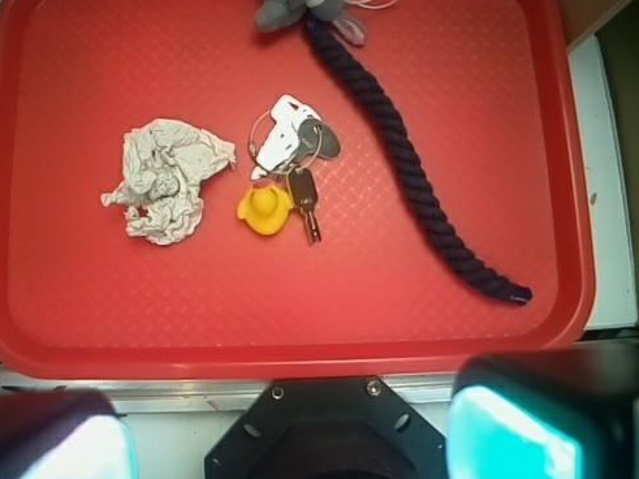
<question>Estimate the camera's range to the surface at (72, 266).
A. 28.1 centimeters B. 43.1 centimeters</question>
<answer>A</answer>
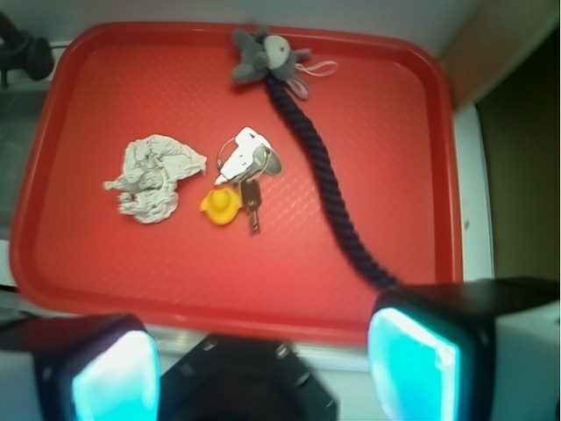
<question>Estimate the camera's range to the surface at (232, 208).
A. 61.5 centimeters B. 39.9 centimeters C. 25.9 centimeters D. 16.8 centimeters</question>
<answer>C</answer>
